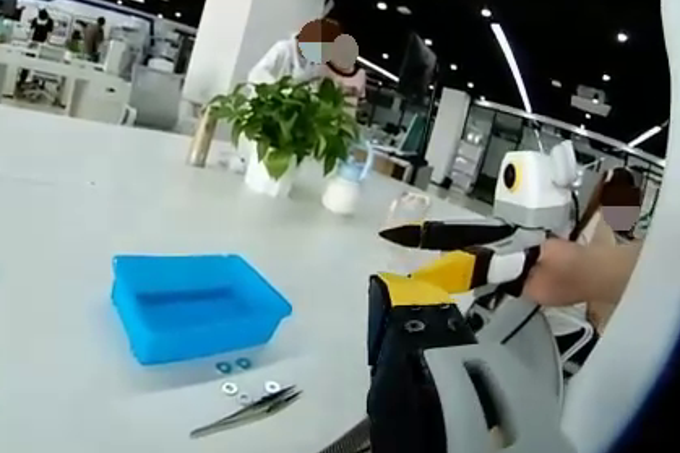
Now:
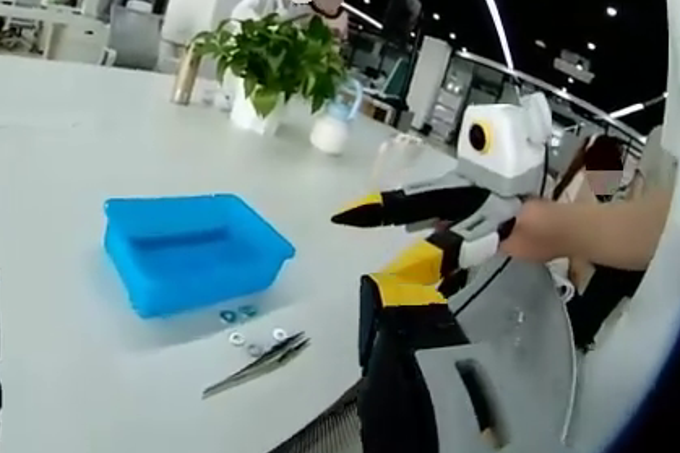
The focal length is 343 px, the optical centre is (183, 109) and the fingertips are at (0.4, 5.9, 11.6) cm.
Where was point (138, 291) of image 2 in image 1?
[140, 340]
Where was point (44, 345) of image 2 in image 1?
[46, 380]
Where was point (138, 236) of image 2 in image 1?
[144, 291]
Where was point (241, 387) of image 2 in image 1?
[231, 431]
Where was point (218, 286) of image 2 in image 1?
[217, 339]
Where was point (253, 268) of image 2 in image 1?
[252, 324]
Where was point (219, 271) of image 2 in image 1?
[219, 325]
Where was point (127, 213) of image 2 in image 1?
[135, 269]
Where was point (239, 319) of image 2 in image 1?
[234, 370]
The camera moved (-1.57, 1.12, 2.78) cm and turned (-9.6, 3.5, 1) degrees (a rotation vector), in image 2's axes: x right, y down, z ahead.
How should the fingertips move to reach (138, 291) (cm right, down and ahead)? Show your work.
Same point in image 1: (140, 340)
Lens distortion: too large to triangulate
Estimated depth ≈ 25.5 cm
Right of the camera ≈ -3.7 cm
Down from the camera ≈ 15.2 cm
From the fingertips = (right, down, depth) - fingertips = (-3.7, 15.2, 25.5) - (0.4, 5.9, 11.6) = (-4.1, 9.3, 13.9) cm
Between the fingers? no
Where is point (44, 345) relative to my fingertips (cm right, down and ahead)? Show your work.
Same point in image 1: (46, 380)
Lens distortion: too large to triangulate
Estimated depth ≈ 20.3 cm
Right of the camera ≈ -10.8 cm
Down from the camera ≈ 18.2 cm
From the fingertips = (right, down, depth) - fingertips = (-10.8, 18.2, 20.3) - (0.4, 5.9, 11.6) = (-11.2, 12.3, 8.7) cm
Between the fingers? no
